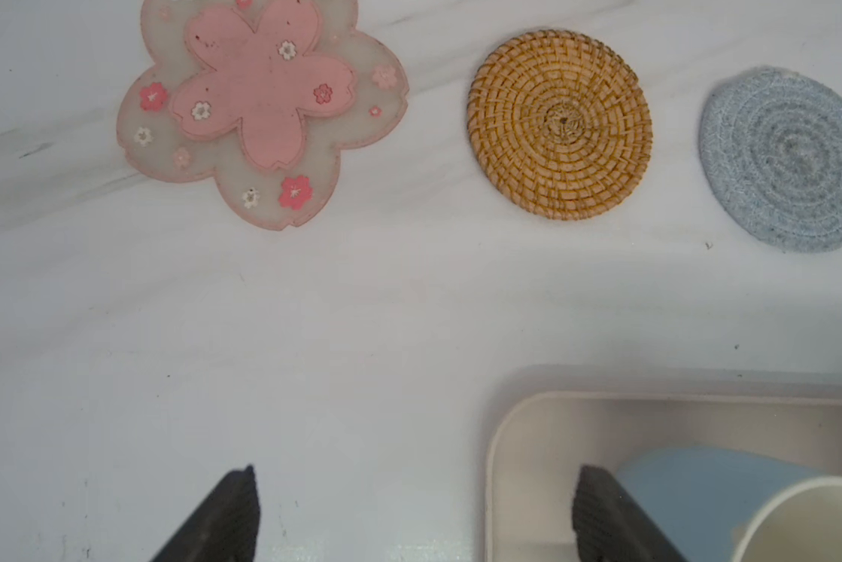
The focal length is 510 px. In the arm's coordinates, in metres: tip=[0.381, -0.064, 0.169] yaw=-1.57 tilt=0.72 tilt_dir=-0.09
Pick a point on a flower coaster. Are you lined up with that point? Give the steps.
Flower coaster: pixel (262, 90)
Going straight down, the gripper lands at: (387, 410)
Gap right in the picture ≈ -0.070 m
Gap up in the picture ≈ 0.157 m
Picture right, in the arm's axes = (cos(yaw), sin(yaw)) = (cos(-1.57), sin(-1.57)) = (0.001, -1.000)
Picture up, in the arm's axes = (-sin(yaw), cos(yaw)) = (1.000, 0.001)
Move = gap right × picture right + gap up × picture up = -0.070 × (0.001, -1.000) + 0.157 × (1.000, 0.001) = (0.157, 0.070) m
New position = tip + move = (0.381, -0.064) + (0.157, 0.070) = (0.538, 0.006) m
Distance to move = √(0.157² + 0.070²) = 0.172 m
Lined up (within 0.02 m)? 0.172 ≥ 0.02, so no
